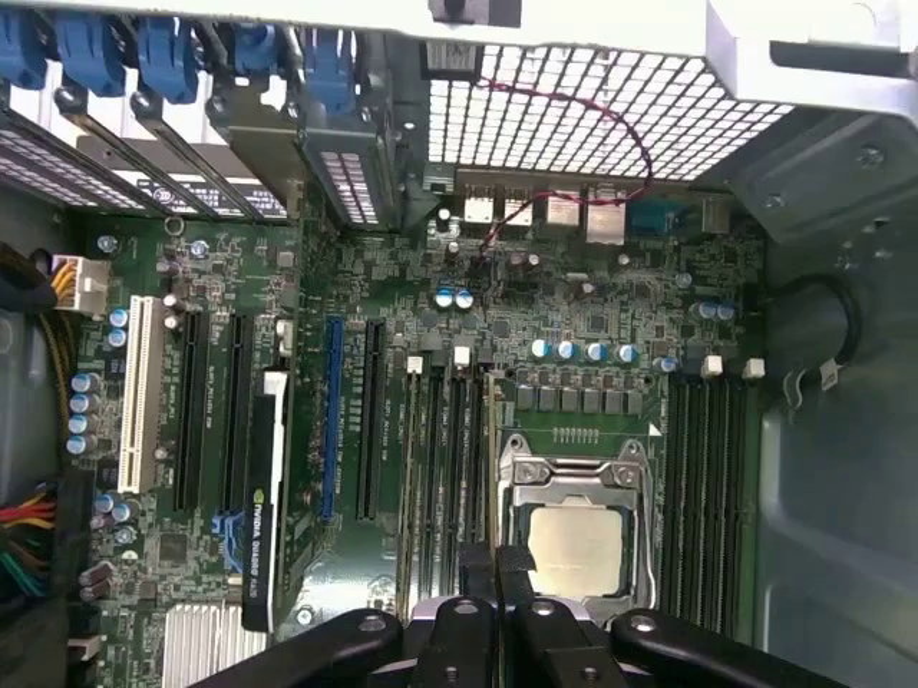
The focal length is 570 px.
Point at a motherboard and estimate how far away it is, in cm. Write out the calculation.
Location: (375, 402)
Edges: (71, 453), (754, 391)
Span in the image = √((754 - 71)² + (453 - 391)²) = 686 px
Physical span ≈ 31.4 cm
Distance from the camera = focal length · physical span / span in the image = 570 · 31.4 / 686 = 26.1 cm
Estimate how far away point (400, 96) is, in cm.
17.5
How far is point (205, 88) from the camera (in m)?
0.156
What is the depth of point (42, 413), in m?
0.244
